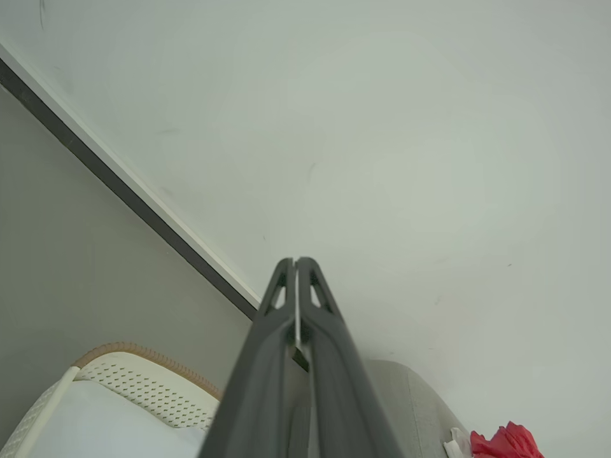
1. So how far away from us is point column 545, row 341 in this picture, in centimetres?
The estimated depth of point column 545, row 341 from the camera is 77.3 cm.
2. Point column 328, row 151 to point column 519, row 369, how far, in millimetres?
Point column 519, row 369 lies at a distance from point column 328, row 151 of about 794 mm.
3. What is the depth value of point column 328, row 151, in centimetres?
Point column 328, row 151 lies at roughly 56.6 cm from the camera.
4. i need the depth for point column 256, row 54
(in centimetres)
The depth of point column 256, row 54 is 49.2 cm.
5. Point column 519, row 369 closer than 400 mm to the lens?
No.
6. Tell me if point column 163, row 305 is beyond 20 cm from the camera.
Yes.
